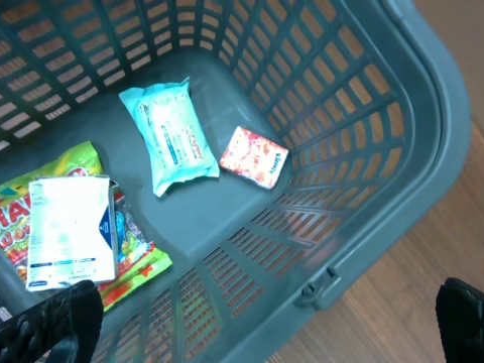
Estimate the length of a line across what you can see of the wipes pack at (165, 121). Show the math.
Real span ≈ 11.7 cm
Opposite edges: (153, 86), (186, 180)
Span in pixels = √((186 − 153)² + (180 − 86)²) = 100 px
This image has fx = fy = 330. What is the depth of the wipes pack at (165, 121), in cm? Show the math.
Distance from the camera = focal length × real span ÷ span in pixels = 330 × 11.7 ÷ 100 = 38.6 cm
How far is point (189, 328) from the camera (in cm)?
23.4
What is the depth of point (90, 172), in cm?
36.8
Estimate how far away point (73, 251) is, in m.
0.331
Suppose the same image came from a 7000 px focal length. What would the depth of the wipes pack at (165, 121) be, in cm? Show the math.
Distance from the camera = focal length × real span ÷ span in pixels = 7000 × 11.7 ÷ 100 = 819.0 cm
